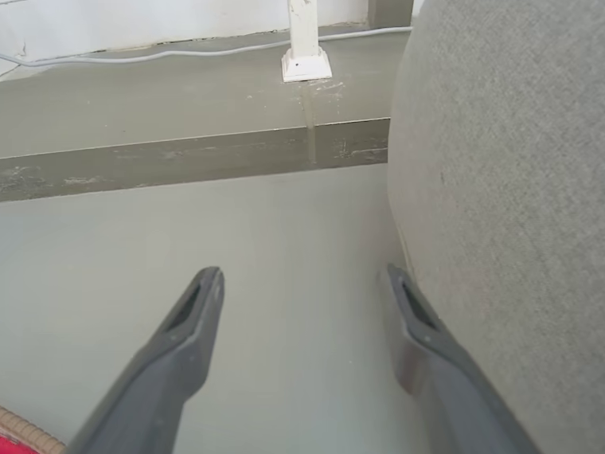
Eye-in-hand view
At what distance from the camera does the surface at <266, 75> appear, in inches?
24.1 in.
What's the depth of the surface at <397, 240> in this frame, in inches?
18.5 in.
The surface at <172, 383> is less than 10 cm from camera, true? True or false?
True.
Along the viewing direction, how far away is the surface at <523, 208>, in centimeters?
15.4 cm.
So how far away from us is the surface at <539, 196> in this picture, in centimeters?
14.7 cm.
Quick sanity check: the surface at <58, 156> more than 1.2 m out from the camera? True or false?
False.
